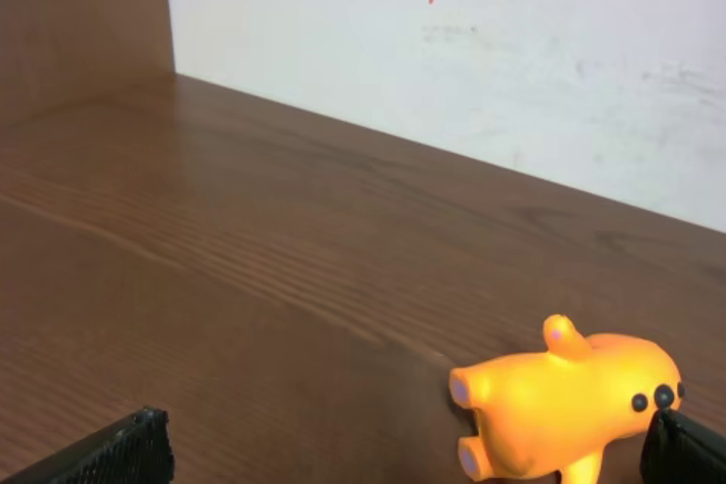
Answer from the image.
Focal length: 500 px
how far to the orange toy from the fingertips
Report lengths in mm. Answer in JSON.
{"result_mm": 174}
